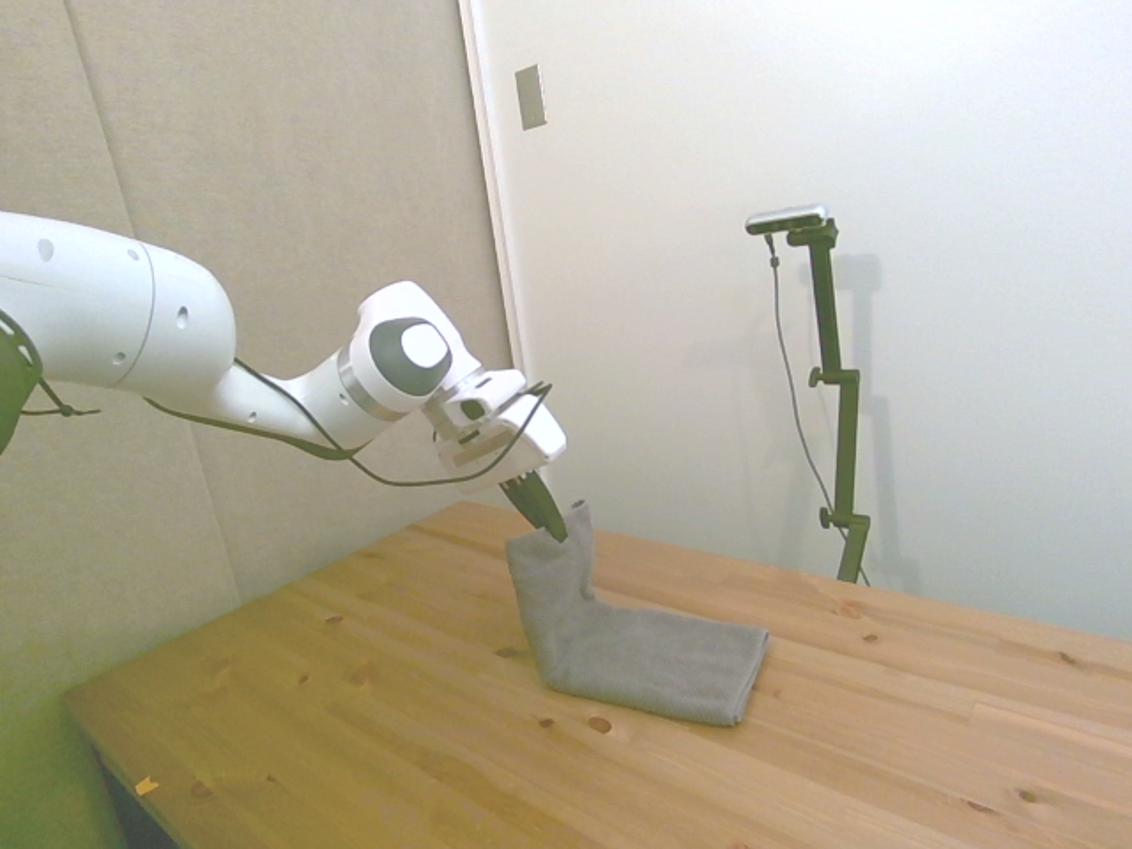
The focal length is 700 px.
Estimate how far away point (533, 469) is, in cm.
81.1
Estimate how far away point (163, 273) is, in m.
0.485
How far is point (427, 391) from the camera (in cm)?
69.8
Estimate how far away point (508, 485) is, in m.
0.829
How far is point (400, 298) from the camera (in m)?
0.745
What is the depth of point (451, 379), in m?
0.762
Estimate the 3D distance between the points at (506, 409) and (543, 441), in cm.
5.2
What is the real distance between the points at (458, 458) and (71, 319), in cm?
46.3
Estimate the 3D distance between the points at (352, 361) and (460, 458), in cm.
21.7
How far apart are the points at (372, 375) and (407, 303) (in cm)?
11.5
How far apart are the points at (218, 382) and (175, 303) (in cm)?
8.4
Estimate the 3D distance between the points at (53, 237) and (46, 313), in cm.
5.0
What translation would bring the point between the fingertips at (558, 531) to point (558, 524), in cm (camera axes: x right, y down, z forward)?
0.0, -1.0, -0.9
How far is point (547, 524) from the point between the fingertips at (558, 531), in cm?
2.3
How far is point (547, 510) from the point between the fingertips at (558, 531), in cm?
3.5
